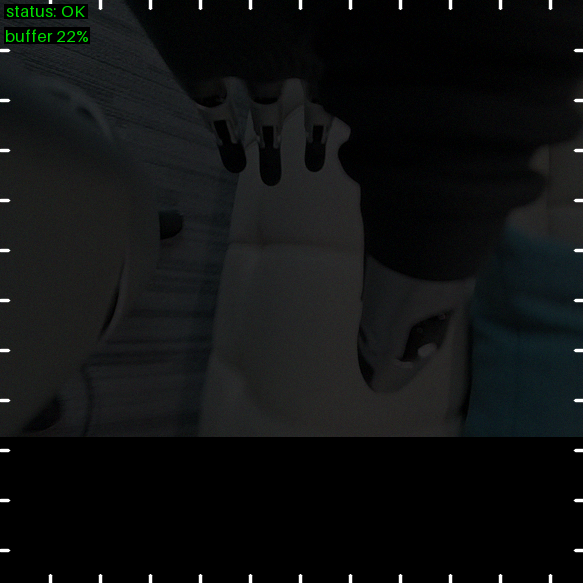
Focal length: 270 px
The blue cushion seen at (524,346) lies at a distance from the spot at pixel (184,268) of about 56.9 cm.
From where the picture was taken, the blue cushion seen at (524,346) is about 29.7 cm away.
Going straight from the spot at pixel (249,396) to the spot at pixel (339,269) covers 20.4 cm.
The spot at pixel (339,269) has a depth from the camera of 31.0 cm.
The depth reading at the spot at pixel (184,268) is 58.4 cm.
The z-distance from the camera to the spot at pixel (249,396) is 34.8 cm.
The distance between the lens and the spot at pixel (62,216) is 14.6 cm.
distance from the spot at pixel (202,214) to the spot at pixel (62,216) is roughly 47.8 cm
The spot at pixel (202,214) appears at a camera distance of 61.4 cm.
